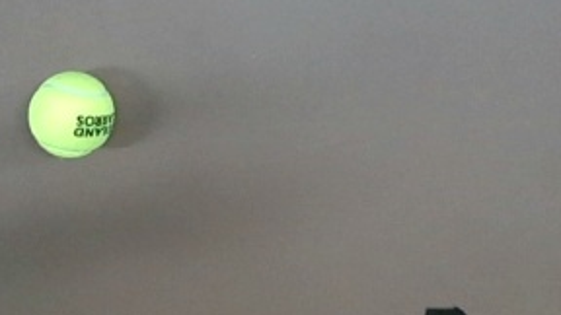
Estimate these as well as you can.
**To pick up the tennis ball at pixel (74, 105), how wide is it across?**
Approx. 2.6 inches

